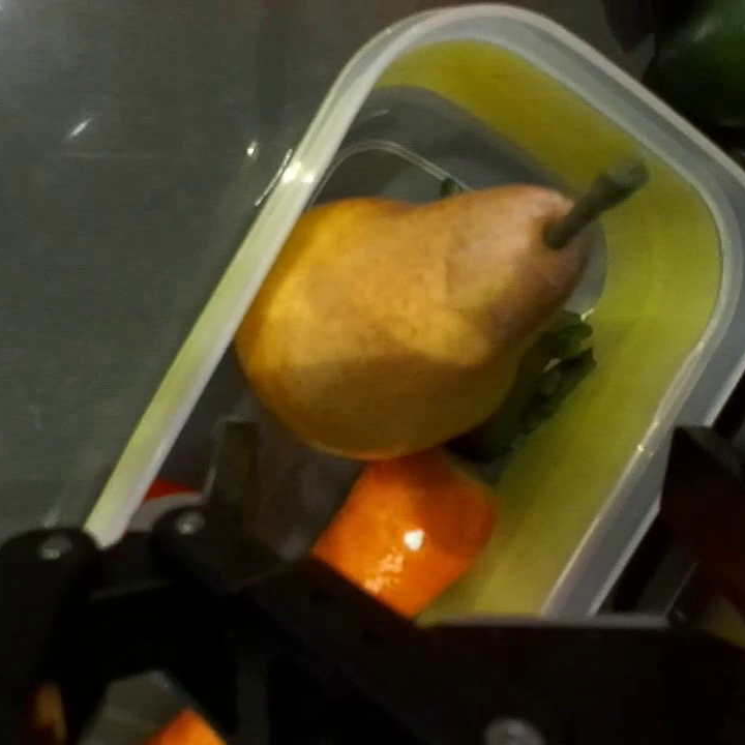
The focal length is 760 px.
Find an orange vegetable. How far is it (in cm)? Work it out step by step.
Position in the image: (406, 536)
Opposite edges: (353, 486), (469, 565)
Span in the image = √((469 − 353)² + (565 − 486)²) = 140 px
Actual span ≈ 3.8 cm
Distance = focal length × actual span ÷ span in the image = 760 × 3.8 ÷ 140 = 20.6 cm
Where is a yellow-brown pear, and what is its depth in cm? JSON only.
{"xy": [411, 296], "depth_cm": 15.9}
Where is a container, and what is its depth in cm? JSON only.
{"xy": [535, 115], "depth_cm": 19.1}
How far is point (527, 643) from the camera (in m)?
0.09
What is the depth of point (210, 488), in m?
0.13
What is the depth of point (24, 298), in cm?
20.4
